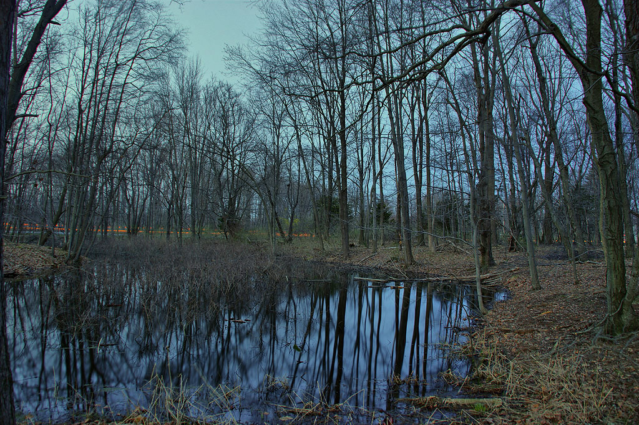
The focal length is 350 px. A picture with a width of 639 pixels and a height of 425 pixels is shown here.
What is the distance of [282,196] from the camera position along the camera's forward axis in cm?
3912

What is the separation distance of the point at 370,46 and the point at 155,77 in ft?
37.0

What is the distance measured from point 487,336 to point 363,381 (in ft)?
8.70

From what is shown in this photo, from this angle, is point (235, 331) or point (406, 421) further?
point (235, 331)

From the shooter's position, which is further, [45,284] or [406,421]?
[45,284]

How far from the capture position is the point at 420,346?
6480 millimetres

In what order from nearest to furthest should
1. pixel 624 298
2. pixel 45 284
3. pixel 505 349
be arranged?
pixel 624 298
pixel 505 349
pixel 45 284

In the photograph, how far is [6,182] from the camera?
18.0 ft

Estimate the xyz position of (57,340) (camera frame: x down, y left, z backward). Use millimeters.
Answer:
(2352, 4825, -6457)

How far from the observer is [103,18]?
1312 centimetres

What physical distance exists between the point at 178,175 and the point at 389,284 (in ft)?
63.6

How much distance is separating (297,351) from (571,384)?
4075 millimetres

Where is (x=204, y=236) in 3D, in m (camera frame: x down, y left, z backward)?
(1.96, 9.23, -28.31)

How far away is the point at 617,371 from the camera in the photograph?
12.1ft

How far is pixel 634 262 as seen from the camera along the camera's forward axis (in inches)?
176

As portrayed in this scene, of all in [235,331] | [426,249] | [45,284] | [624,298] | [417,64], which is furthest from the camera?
[426,249]

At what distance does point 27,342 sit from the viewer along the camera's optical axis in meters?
6.35

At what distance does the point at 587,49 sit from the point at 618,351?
12.1 ft

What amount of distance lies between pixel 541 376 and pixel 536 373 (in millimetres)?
333

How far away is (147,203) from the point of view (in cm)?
4809

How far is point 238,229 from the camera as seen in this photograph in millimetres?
25062

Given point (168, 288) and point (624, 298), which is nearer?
point (624, 298)

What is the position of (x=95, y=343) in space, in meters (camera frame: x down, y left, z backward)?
(2.37, 4.05, -6.34)
